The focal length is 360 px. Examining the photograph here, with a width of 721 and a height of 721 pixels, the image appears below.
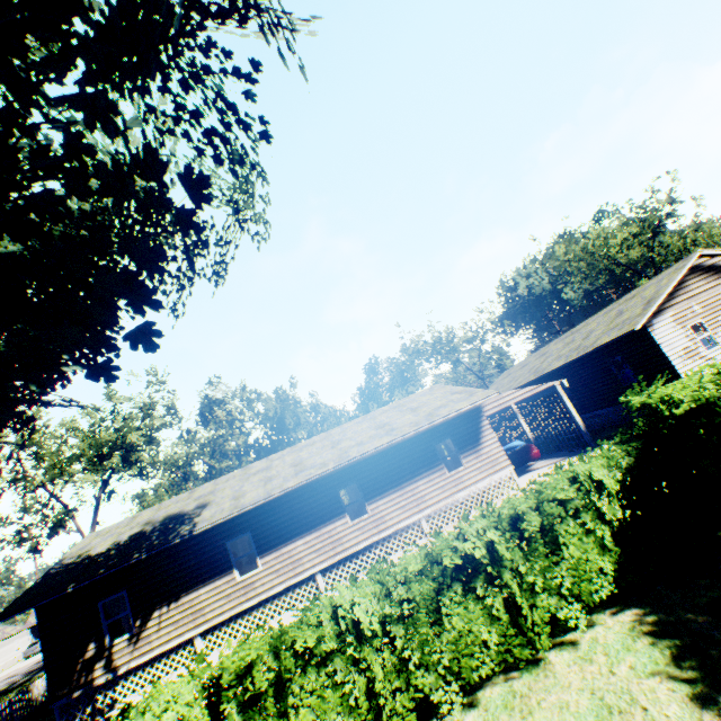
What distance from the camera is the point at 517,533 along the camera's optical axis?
6.44 metres

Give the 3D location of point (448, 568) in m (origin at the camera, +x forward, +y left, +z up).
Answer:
(6.16, -1.51, -3.55)

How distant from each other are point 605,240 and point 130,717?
7425 centimetres

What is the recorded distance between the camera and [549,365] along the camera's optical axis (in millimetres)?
24250

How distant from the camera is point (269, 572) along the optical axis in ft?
48.9

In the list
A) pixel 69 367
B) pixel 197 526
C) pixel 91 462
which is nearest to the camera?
pixel 69 367

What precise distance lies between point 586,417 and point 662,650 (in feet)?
69.6

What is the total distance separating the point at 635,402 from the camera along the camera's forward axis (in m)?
7.18

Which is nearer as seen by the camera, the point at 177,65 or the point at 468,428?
the point at 177,65

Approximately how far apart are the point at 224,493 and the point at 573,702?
15528mm

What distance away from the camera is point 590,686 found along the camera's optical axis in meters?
5.03

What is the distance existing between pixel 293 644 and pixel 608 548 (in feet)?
18.9

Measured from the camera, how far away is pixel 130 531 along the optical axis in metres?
16.9

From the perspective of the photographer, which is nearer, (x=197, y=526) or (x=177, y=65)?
(x=177, y=65)

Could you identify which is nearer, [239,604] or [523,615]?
[523,615]

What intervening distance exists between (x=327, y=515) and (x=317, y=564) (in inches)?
76.8

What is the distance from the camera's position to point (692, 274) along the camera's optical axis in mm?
19016

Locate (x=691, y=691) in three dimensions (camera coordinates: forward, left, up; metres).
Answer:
(4.34, -3.98, -3.98)

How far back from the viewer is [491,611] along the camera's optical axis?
6047 mm

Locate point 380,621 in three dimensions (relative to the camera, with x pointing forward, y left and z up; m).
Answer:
(5.86, -0.32, -4.24)

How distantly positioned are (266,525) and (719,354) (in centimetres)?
2282

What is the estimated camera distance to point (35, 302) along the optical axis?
21.3 feet

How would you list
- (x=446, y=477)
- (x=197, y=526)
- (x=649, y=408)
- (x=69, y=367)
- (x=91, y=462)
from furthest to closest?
(x=91, y=462) → (x=446, y=477) → (x=197, y=526) → (x=69, y=367) → (x=649, y=408)
